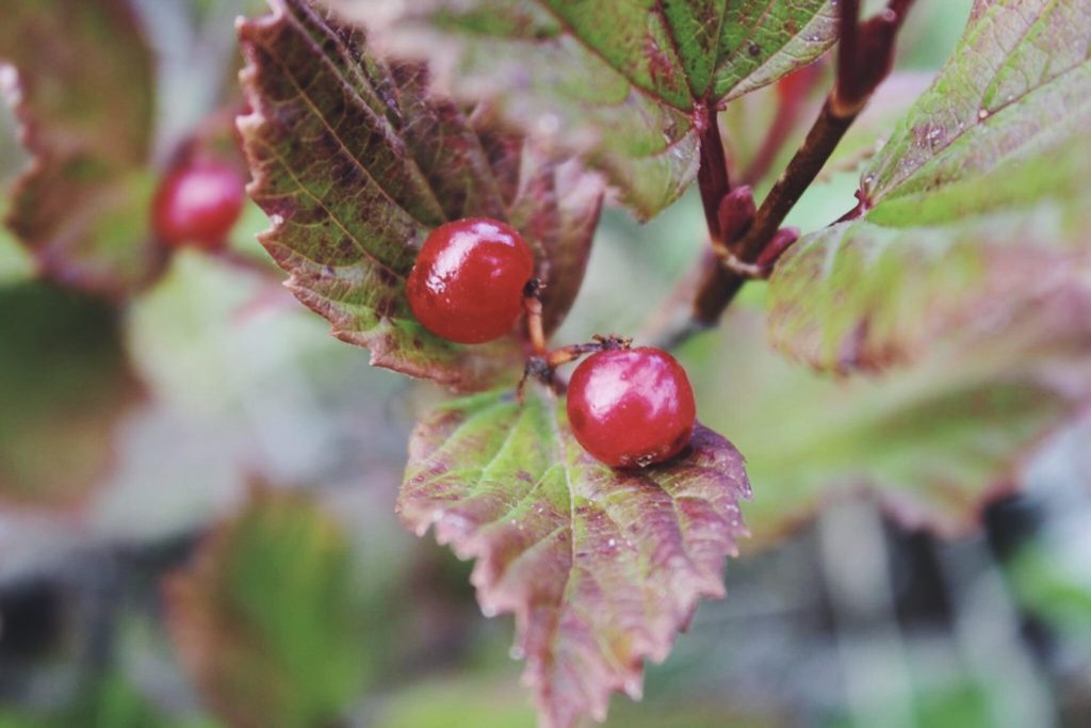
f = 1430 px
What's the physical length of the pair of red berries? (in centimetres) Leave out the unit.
2.3
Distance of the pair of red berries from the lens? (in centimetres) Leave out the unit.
10.1
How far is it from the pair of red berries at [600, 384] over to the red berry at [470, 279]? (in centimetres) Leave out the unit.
1.2
